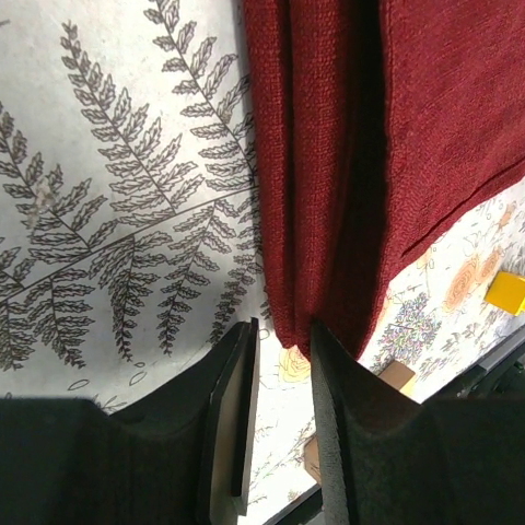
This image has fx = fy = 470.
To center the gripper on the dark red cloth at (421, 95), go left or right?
right
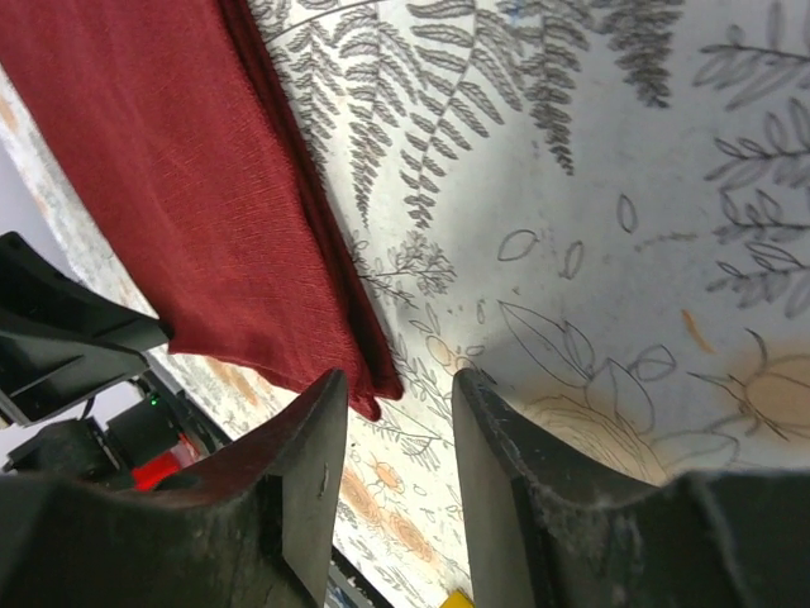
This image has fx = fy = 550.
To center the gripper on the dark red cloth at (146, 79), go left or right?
left
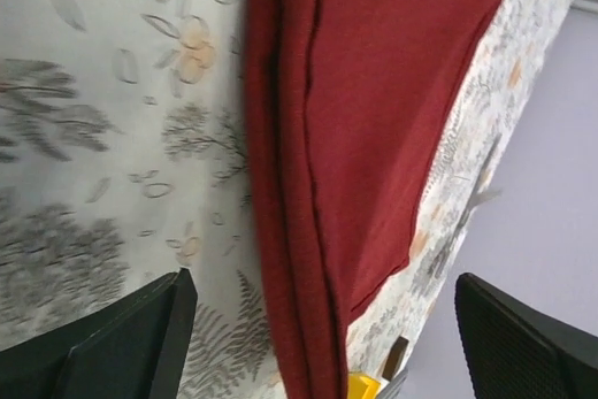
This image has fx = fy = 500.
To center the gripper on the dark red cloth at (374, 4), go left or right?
right
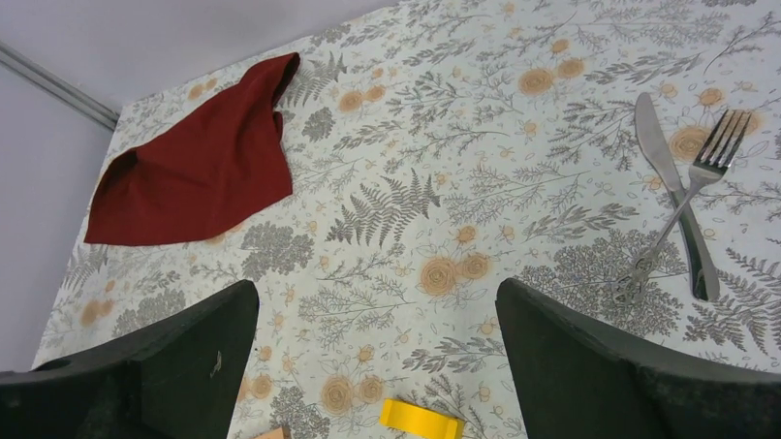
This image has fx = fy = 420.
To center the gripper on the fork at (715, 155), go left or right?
right
